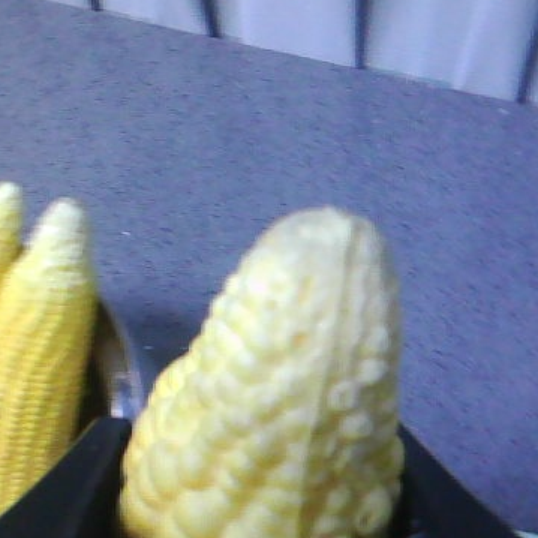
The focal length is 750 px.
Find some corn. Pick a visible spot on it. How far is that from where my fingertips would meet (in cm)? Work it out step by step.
Where the fingertips would meet: at (250, 476), depth ≈ 12.0 cm
Corn: at (266, 454), depth ≈ 8.6 cm
Forward = object depth - fingertip depth = 8.6 - 12.0 = -3.4 cm
Right of the fingertips ≈ 0.2 cm
Down from the fingertips ≈ -1.1 cm
Total distance = √(forward² + right² + down²) = √((-3.4)² + 0.2² + (-1.1)²) = 3.6 cm
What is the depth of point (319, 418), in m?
0.087
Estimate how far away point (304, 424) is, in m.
0.086
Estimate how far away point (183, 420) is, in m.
0.092
